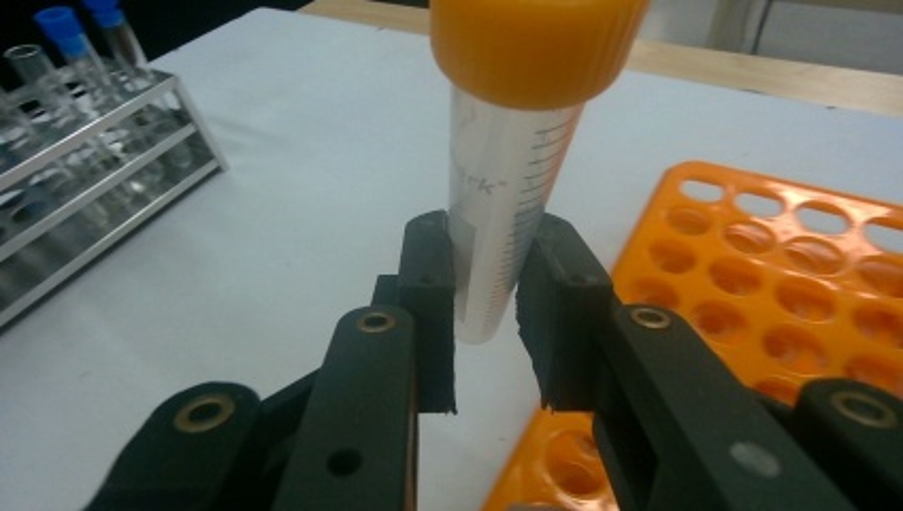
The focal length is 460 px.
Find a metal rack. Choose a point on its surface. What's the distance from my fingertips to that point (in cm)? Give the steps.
Where the fingertips would meet: at (487, 282), depth ≈ 11.2 cm
Metal rack: at (60, 228), depth ≈ 27.5 cm
Ahead = object depth − fingertip depth = 27.5 − 11.2 = 16.3 cm
Right of the fingertips ≈ -24.2 cm
Down from the fingertips ≈ -2.2 cm
Straight-line distance = √(ahead² + right² + down²) = √(16.3² + (-24.2)² + (-2.2)²) = 29.3 cm
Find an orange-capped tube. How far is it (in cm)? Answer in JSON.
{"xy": [531, 54], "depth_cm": 4.8}
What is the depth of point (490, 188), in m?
0.070
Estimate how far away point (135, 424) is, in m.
0.212
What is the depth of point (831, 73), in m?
0.370
